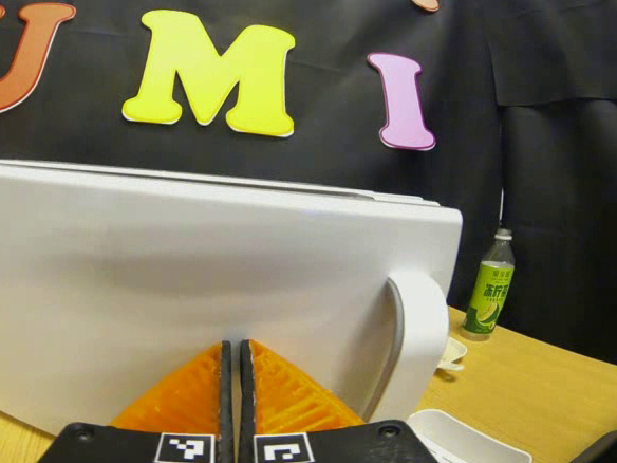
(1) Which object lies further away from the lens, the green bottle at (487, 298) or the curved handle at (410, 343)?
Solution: green bottle
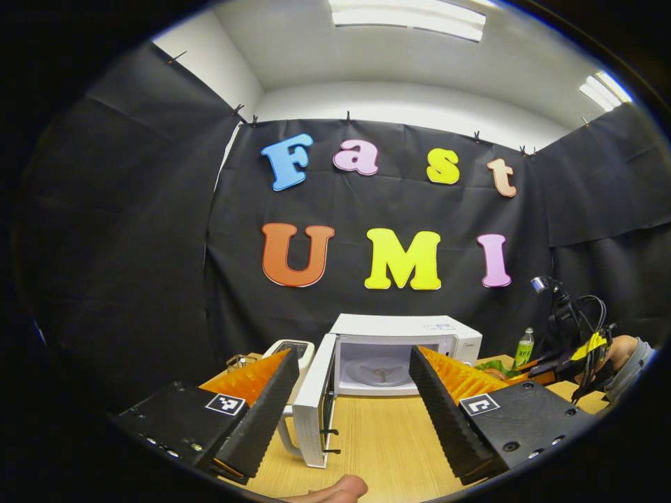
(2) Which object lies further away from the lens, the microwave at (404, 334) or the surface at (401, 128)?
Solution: surface at (401, 128)
